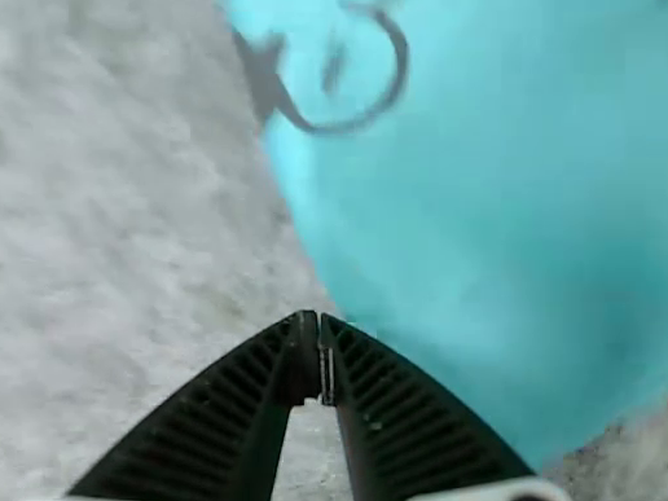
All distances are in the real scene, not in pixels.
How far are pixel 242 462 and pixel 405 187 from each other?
0.081 m

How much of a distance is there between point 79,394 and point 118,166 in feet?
0.222

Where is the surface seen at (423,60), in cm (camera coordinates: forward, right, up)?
(13.9, 2.2, 4.6)

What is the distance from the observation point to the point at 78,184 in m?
0.150

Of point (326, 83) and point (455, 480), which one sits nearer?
point (455, 480)

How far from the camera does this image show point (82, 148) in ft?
0.482

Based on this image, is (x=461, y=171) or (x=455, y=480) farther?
(x=461, y=171)

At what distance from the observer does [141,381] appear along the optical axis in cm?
16.9

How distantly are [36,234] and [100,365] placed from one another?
0.132 ft

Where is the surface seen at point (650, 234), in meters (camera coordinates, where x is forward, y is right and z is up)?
(0.146, 0.078, 0.004)

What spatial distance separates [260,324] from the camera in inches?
6.50

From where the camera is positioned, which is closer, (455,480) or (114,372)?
(455,480)

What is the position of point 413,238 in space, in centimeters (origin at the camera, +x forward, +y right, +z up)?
(14.7, 2.0, 0.3)

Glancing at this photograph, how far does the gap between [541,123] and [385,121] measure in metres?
0.038

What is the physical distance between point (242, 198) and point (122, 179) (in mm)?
30

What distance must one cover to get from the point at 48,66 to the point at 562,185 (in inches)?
5.09

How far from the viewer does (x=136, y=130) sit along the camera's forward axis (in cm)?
14.7

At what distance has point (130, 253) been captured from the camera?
156mm

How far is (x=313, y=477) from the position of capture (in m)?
0.182

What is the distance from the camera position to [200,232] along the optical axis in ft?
0.508

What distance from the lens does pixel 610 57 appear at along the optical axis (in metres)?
0.139
